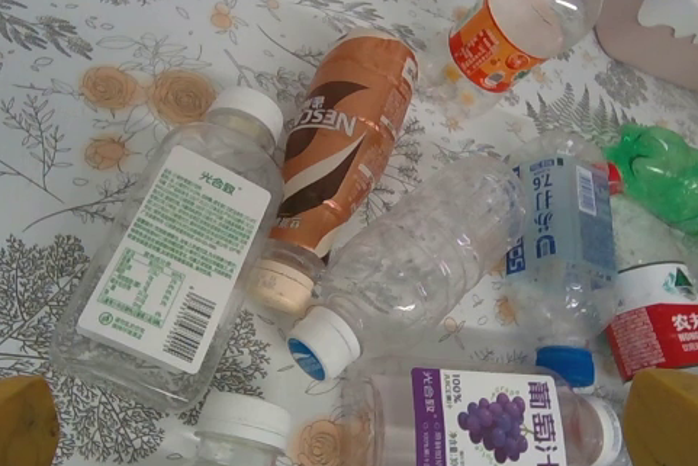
Suppose the white-labelled bottle at x=145, y=327 and the brown bottle at x=349, y=124 swapped positions. From the camera's view, which side of the white-labelled bottle at x=145, y=327 would the brown bottle at x=349, y=124 sit on, right or left?
(A) left
(B) right
Answer: (A)
If the robot pushed the white-labelled bottle at x=145, y=327 sideways toward the brown bottle at x=349, y=124, would it push to the left or right, as seen by the camera?
(A) right
(B) left
Answer: (A)
